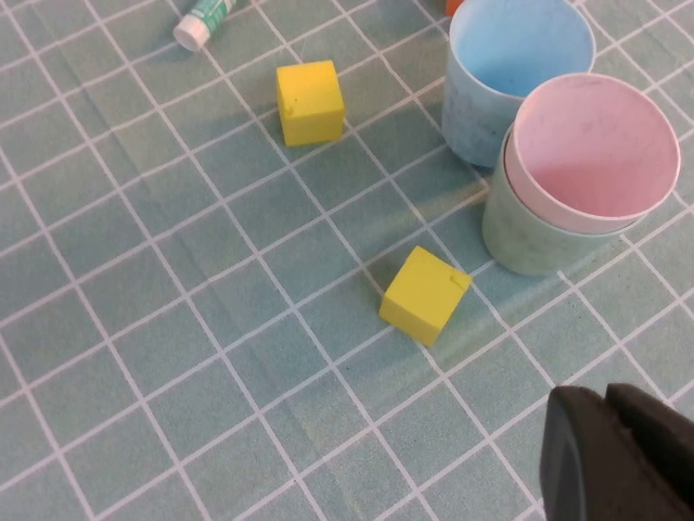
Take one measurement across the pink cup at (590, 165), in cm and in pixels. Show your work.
Actual size ≈ 7.8 cm
Edges: (571, 231), (617, 80)
Size in the image = √((617 − 571)² + (231 − 80)²) = 158 px
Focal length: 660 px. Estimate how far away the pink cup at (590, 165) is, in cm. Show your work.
Distance = focal length × actual size / size in the image = 660 × 7.8 / 158 = 32.6 cm
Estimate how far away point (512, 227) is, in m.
0.336
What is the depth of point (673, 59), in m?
0.458
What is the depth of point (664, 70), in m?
0.454
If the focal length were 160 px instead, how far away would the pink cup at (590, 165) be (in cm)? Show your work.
Distance = focal length × actual size / size in the image = 160 × 7.8 / 158 = 7.9 cm
